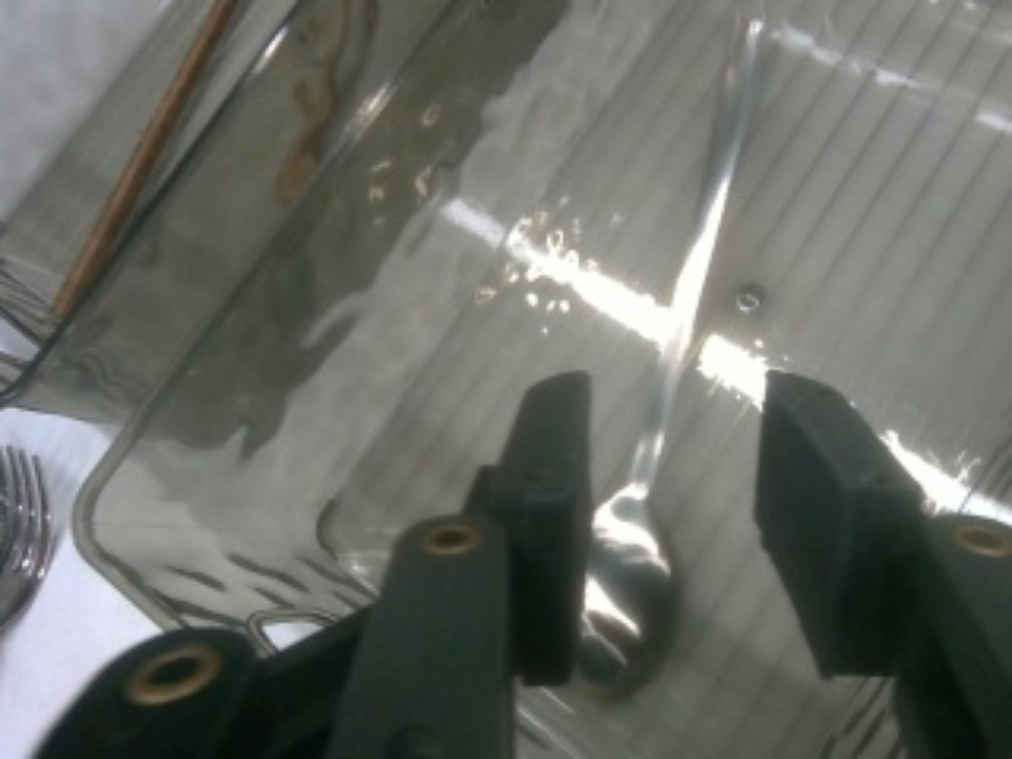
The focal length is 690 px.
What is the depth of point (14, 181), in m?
0.255
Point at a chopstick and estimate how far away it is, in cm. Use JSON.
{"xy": [200, 52], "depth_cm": 25.4}
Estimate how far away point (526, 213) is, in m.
0.215
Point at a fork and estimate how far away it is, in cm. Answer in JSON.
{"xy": [23, 504], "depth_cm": 22.5}
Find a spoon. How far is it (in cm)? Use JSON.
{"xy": [630, 570], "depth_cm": 18.5}
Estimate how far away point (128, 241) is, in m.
0.147
